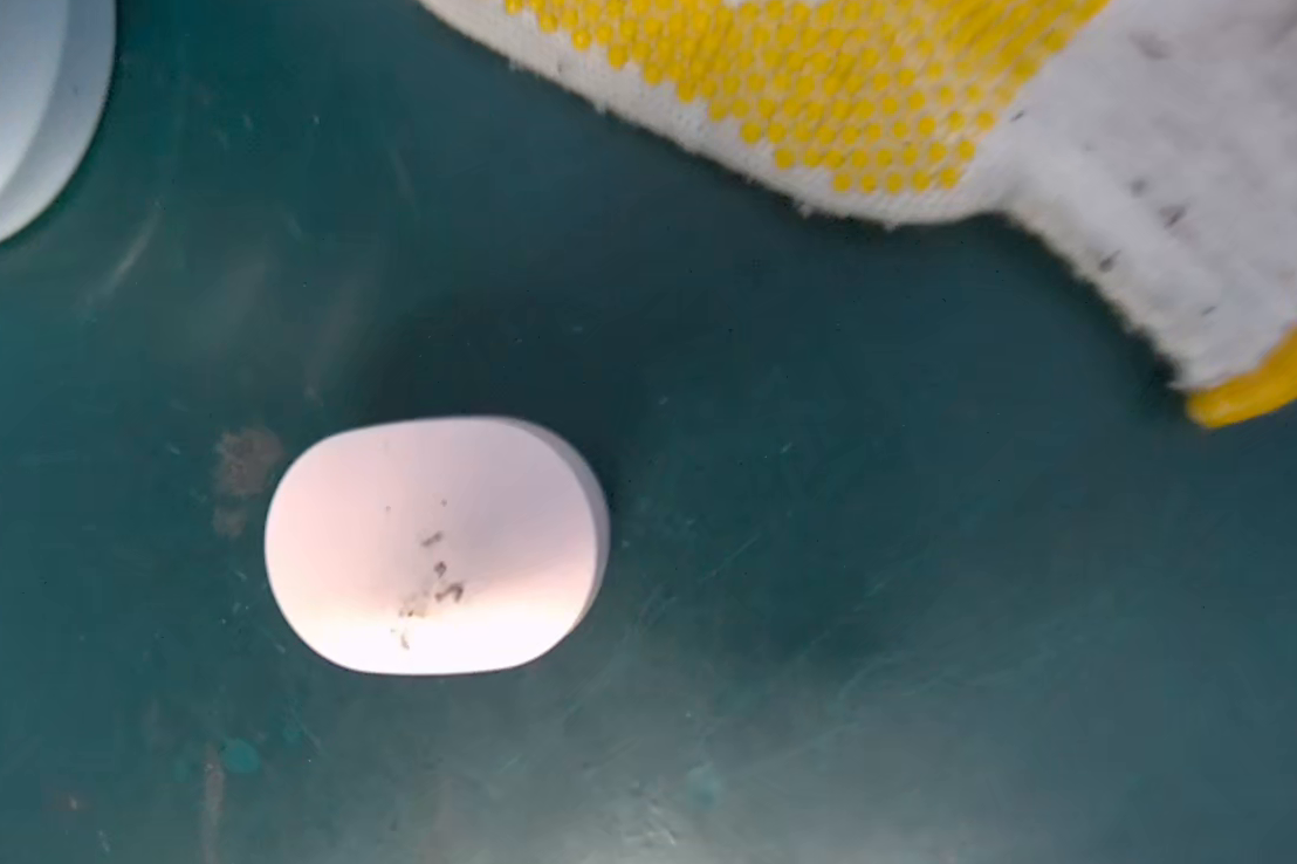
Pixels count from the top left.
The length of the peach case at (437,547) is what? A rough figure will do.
6 centimetres
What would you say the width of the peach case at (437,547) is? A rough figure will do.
4 centimetres
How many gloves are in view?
One glove
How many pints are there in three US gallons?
There are 24 pints in three US gallons.
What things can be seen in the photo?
A pale rounded case-like object with dark smudges, part of a smooth pale object, and a work glove are on a dark green surface.
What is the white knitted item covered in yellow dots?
A work glove
